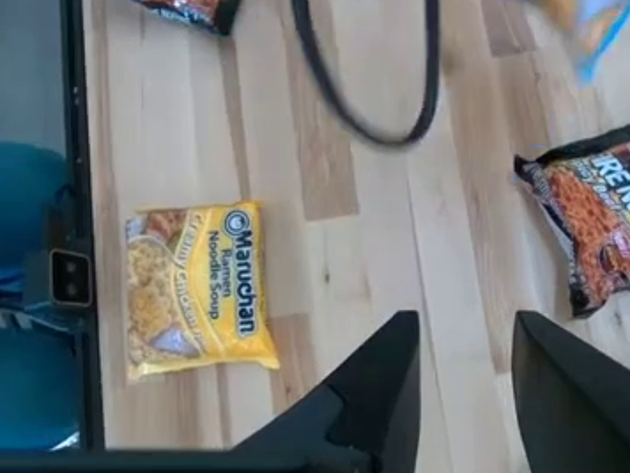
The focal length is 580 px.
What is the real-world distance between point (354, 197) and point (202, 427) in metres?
0.222

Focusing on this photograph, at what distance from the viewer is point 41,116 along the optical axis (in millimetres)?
1467

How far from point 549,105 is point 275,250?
261mm

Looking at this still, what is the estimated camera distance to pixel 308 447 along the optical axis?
0.059 metres

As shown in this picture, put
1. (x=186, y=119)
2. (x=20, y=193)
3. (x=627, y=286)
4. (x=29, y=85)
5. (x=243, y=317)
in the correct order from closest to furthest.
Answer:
(x=627, y=286) → (x=243, y=317) → (x=186, y=119) → (x=20, y=193) → (x=29, y=85)

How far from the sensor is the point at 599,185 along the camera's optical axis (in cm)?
39.6

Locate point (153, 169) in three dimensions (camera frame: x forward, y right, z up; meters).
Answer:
(0.534, -0.138, 0.059)

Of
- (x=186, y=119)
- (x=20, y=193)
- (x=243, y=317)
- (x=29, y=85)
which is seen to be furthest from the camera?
(x=29, y=85)

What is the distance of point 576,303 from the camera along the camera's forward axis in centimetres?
38.5

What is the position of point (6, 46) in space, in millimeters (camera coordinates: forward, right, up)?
(1529, -735, 459)

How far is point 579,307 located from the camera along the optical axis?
38.5 centimetres

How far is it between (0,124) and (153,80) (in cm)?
111.2

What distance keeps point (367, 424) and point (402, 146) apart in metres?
0.435

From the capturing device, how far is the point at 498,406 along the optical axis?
1.381 feet

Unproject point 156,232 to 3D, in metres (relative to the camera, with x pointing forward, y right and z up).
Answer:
(0.485, -0.123, 0.003)

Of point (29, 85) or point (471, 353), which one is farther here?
point (29, 85)

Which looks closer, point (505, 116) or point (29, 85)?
point (505, 116)

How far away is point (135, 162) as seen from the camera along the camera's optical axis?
0.540m

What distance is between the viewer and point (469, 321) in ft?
1.441

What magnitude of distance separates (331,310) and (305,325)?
0.024 metres

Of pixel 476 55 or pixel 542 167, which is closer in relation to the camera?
pixel 542 167

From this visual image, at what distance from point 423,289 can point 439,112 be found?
152 millimetres

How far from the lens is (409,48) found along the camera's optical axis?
1.628ft
